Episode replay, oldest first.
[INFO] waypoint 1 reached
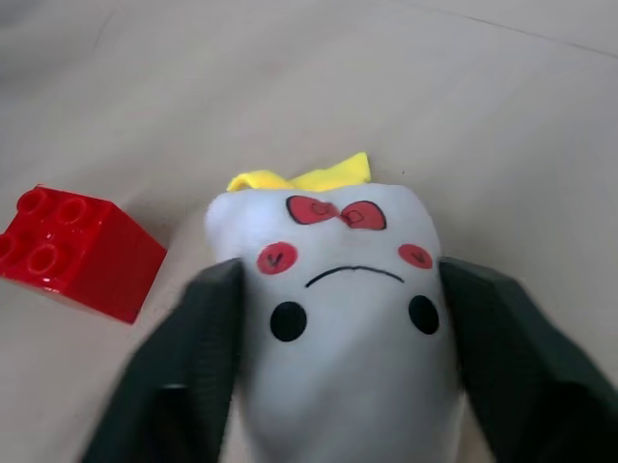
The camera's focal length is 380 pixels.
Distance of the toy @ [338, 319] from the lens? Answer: 0.077 m.
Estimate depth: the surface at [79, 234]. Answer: 0.110 m.
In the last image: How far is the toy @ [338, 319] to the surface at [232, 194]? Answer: 0.052 m.
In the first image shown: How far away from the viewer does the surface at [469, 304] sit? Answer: 0.082 m.
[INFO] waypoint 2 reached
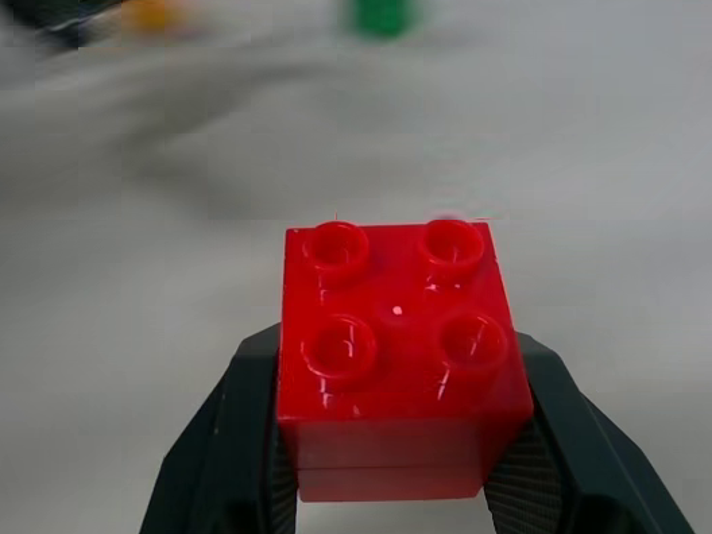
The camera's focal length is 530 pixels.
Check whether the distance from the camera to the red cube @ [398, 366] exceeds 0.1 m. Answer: No.
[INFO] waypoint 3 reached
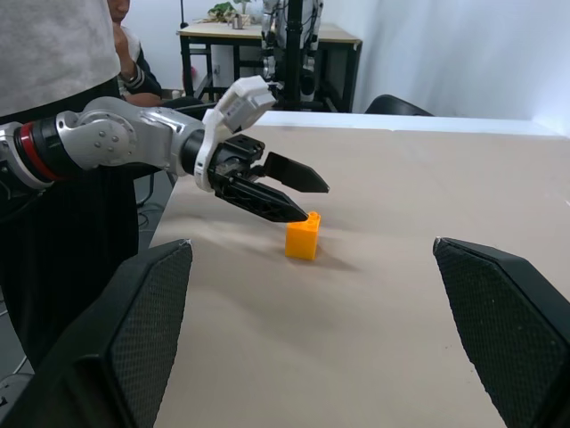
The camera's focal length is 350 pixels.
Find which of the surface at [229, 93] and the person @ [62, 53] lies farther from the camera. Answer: The person @ [62, 53].
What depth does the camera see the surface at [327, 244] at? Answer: 0.370 m.
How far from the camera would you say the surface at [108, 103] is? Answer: 0.325 m.
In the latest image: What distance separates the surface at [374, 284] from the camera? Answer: 0.322 m.
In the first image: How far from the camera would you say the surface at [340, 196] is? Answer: 0.110 m.
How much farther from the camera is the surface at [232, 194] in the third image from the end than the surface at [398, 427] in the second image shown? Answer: 0.045 m.
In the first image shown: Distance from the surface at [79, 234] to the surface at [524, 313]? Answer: 0.113 m.
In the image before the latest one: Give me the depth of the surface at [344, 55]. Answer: 0.282 m.
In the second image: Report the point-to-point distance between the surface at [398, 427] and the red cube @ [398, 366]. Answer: 0.008 m.
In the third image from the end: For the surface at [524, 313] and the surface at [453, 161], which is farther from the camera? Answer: The surface at [453, 161].
